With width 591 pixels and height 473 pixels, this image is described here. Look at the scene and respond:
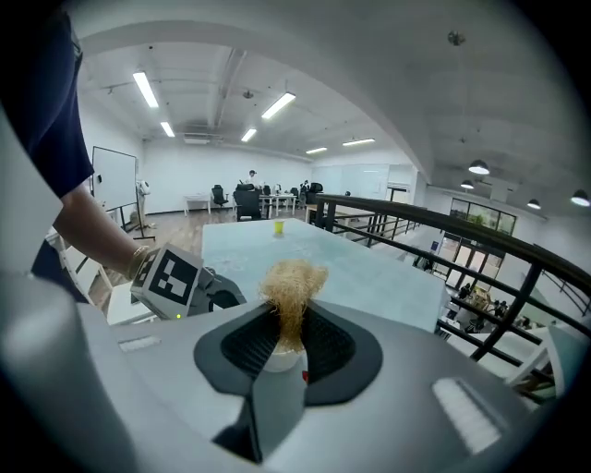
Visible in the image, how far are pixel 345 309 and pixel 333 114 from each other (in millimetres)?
4599

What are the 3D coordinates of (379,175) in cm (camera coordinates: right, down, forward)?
(309.7, -209.2, 425.3)

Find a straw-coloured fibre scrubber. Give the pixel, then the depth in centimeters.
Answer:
(293,286), 9.6 centimeters

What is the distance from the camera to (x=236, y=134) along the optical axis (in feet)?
15.60

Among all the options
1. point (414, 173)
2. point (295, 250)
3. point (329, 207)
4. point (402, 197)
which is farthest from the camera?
point (402, 197)

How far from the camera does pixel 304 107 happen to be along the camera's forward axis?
295.1 cm

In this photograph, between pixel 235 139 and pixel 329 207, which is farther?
pixel 235 139

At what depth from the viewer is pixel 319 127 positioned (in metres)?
3.86

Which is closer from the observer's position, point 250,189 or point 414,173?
point 250,189

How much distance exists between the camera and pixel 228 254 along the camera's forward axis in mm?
563

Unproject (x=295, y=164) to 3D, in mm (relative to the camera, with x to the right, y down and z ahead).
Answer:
(184, -3407, 6448)

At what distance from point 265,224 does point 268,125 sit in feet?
15.64

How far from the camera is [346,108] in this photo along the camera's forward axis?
8.863 ft

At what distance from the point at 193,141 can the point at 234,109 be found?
2397 mm

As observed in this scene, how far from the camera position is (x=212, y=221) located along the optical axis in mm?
4437

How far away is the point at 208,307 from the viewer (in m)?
0.17

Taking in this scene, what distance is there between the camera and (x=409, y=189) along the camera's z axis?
12.011ft

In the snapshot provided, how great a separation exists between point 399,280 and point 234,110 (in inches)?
206.21
